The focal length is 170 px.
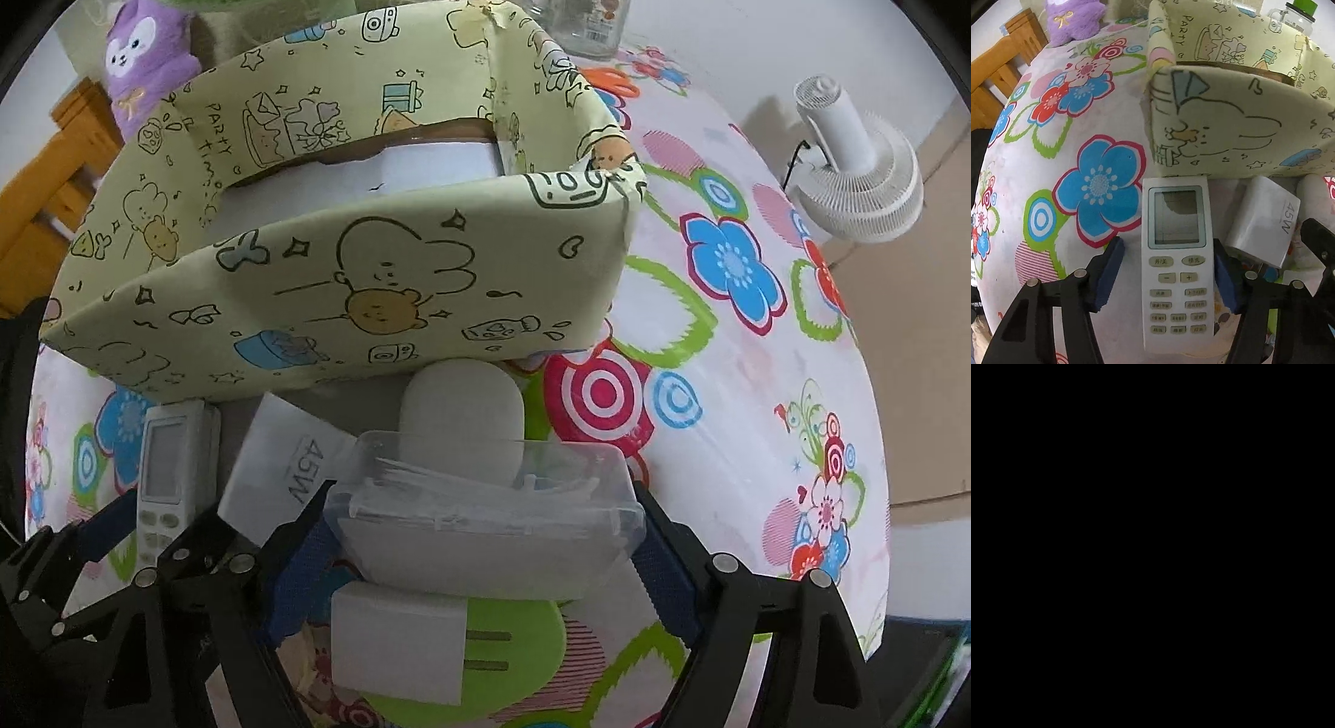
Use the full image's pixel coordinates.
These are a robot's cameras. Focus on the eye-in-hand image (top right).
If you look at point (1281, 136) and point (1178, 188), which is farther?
point (1178, 188)

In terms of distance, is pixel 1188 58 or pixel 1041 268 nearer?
pixel 1041 268

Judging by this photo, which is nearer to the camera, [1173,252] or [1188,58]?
[1173,252]

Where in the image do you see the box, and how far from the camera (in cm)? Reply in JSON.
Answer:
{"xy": [1232, 120], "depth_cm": 5.7}

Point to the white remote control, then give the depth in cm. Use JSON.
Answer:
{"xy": [1176, 252], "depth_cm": 9.3}

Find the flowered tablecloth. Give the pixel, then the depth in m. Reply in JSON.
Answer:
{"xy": [1056, 134], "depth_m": 0.158}

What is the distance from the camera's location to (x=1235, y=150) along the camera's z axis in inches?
3.06

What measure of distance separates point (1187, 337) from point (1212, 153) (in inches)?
4.33

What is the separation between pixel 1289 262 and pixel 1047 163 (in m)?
0.246

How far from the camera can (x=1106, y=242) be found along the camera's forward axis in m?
0.121

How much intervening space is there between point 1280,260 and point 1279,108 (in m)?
0.098

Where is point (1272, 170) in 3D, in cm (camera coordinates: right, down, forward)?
(8.6, -1.0, 10.3)

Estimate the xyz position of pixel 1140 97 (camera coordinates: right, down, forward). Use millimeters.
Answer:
(-14, -88, 164)

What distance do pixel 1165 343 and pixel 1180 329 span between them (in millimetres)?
15

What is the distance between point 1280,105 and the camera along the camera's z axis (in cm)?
4.4

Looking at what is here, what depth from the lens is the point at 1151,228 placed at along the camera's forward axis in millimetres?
100

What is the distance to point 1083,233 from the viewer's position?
4.88 inches

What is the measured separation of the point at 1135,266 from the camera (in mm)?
114

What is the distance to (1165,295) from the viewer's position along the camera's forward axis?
3.31 inches

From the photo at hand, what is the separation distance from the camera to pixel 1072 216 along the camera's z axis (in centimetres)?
12.9
